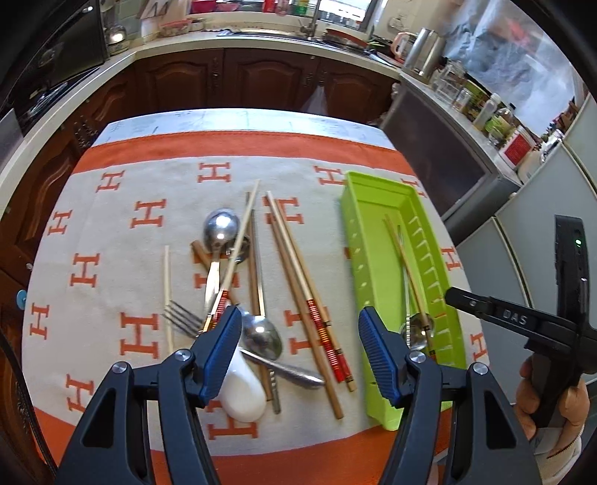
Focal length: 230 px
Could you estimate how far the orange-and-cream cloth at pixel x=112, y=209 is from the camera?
About 23.2cm.
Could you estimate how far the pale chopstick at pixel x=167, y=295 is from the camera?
About 20.3cm.
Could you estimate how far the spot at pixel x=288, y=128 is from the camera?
About 39.7cm.
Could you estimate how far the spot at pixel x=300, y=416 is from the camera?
About 17.4cm.
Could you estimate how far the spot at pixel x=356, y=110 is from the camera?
About 88.8cm.
